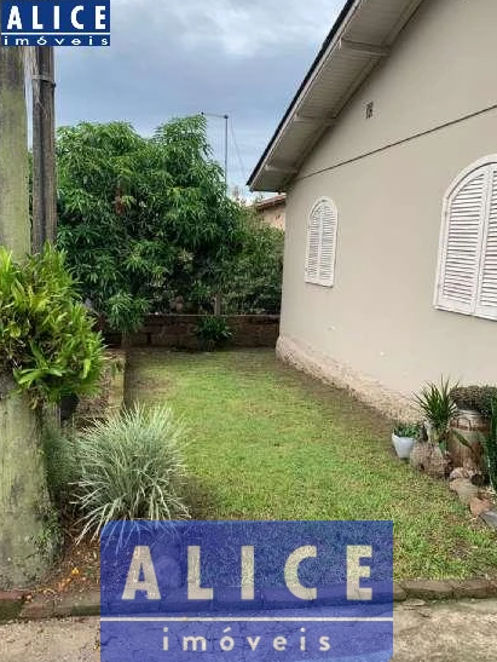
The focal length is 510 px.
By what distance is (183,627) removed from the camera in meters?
2.91

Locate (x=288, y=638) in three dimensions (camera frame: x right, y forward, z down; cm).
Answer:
(22, 284, 169)

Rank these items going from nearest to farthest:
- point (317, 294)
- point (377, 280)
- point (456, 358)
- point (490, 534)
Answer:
point (490, 534)
point (456, 358)
point (377, 280)
point (317, 294)

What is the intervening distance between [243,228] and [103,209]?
304 cm

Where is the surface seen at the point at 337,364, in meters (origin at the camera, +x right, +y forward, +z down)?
(1.48, 8.53, 0.56)

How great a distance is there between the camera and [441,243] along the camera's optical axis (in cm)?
582

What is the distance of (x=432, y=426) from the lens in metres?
5.14

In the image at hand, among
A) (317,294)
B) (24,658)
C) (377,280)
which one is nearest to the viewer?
(24,658)

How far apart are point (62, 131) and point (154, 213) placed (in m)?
2.24

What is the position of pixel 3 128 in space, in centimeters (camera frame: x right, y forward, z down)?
(-138, 288, -114)

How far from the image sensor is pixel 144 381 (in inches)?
340

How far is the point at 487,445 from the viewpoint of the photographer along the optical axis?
4512 millimetres

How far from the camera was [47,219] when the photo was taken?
4.60 metres

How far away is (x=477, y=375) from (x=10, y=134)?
464 cm

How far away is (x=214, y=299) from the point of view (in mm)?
12522

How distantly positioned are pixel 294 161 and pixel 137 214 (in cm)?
334

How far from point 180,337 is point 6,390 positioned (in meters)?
9.39

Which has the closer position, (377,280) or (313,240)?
(377,280)

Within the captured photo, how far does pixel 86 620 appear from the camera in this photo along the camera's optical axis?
9.56 ft

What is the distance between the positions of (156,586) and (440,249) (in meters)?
4.57

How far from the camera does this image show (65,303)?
299cm

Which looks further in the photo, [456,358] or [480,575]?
[456,358]

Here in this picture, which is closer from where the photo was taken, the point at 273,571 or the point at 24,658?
the point at 24,658
